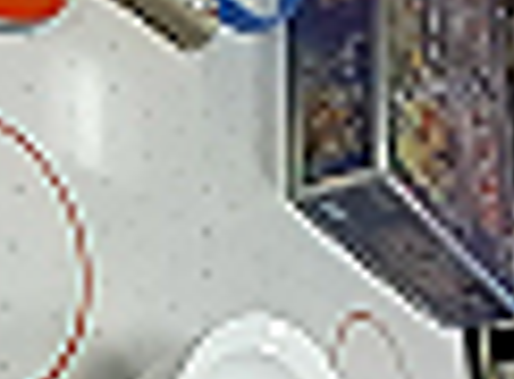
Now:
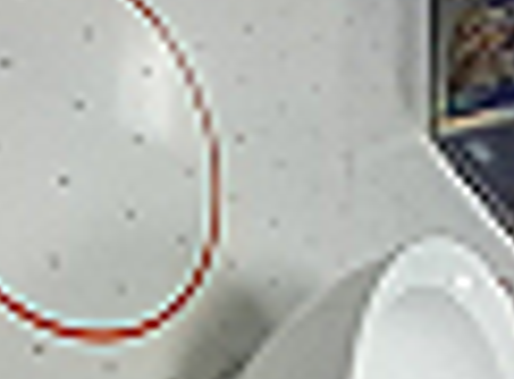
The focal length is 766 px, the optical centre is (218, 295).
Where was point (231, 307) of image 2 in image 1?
[101, 370]
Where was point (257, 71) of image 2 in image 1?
[120, 170]
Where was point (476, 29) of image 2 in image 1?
[324, 106]
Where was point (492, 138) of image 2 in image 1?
[342, 198]
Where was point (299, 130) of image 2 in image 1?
[161, 213]
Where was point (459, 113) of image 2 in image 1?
[312, 179]
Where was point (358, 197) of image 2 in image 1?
[219, 263]
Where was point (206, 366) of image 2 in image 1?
out of view
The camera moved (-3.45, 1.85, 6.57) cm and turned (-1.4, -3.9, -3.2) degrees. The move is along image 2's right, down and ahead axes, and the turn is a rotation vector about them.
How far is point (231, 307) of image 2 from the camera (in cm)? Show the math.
Match in image 1: (101, 370)
Lens distortion: small
With the camera's turn undone = (101, 370) rotated by (1.4, 3.9, 3.2) degrees = (151, 345)
Disparity in x = 151 - 231 = -80 px
Pixels from centre = 151 - 218 = -67 px
Depth = (focal length * move right - pixels from centre * move ahead) / disparity = (766 * (-3.45) - (-67) * 6.57) / (-80) = (-2642.7 - (-440.19)) / (-80) = -2202.51 / (-80) = 27.5 cm
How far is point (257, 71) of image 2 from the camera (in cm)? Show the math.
Match in image 1: (120, 170)
Lens distortion: small
With the camera's turn undone = (120, 170) rotated by (1.4, 3.9, 3.2) degrees = (180, 148)
Disparity in x = 180 - 257 = -77 px
Pixels from centre = 180 - 218 = -38 px
Depth = (focal length * move right - pixels from centre * move ahead) / disparity = (766 * (-3.45) - (-38) * 6.57) / (-77) = (-2642.7 - (-249.66)) / (-77) = -2393.04 / (-77) = 31.1 cm
